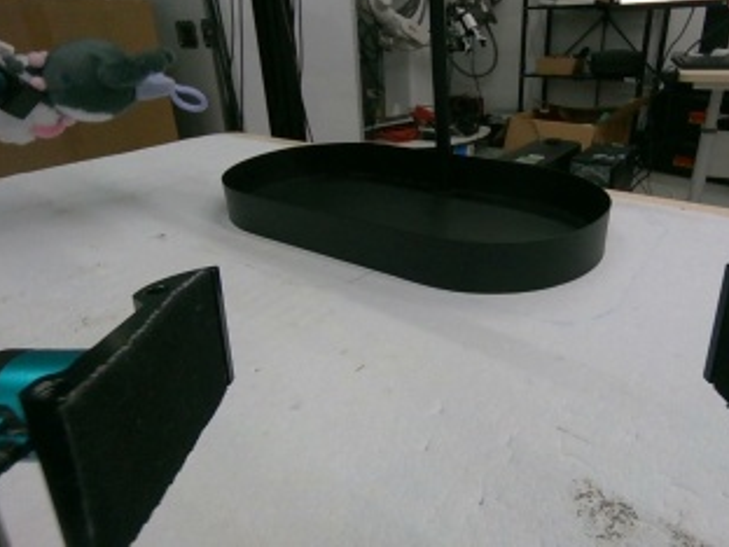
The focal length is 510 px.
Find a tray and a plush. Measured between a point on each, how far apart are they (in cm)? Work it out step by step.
Tray: pixel (466, 225), depth ≈ 35.7 cm
Plush: pixel (92, 78), depth ≈ 34.2 cm
Difference across the image ≈ 27.3 cm
Depth difference = 35.7 − 34.2 = 1.5 cm
Total distance = √(difference across the image² + depth difference²) = √(27.3² + 1.5²) = 27.3 cm
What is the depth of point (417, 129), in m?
2.964
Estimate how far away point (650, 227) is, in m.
0.344
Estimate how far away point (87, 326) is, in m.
0.253
